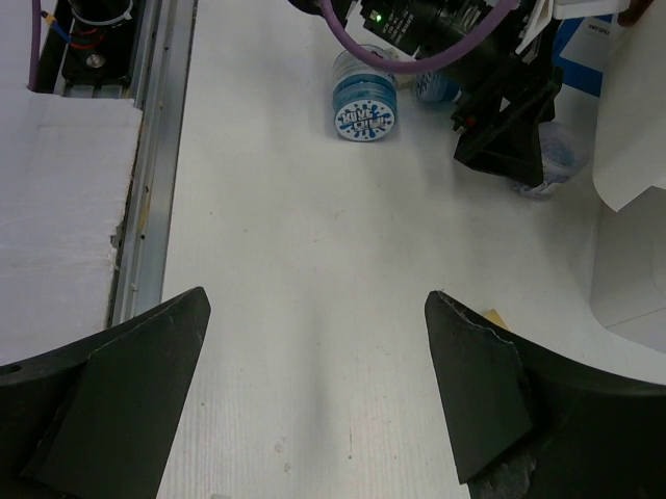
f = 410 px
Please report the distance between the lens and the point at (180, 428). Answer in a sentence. In this image, the depth of the point at (180, 428) is roughly 31.0 centimetres.
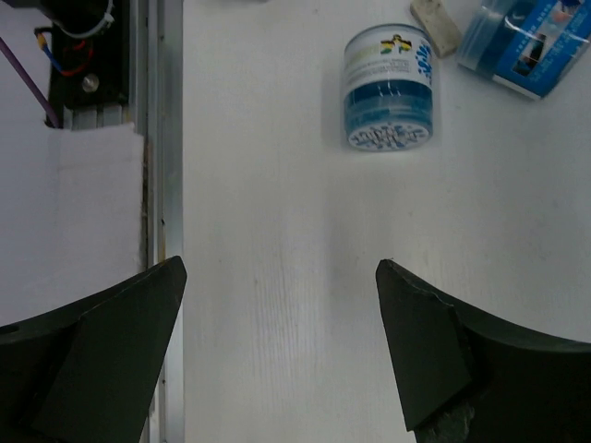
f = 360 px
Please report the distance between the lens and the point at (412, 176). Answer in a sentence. In this image, the depth of the point at (412, 176) is roughly 29.0 centimetres.
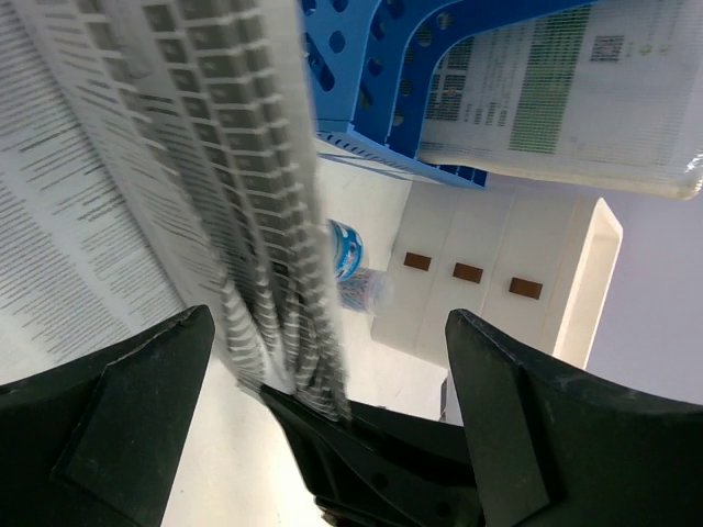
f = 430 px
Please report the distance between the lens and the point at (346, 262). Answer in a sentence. In this image, the depth of the point at (346, 262) is roughly 44.1 centimetres.
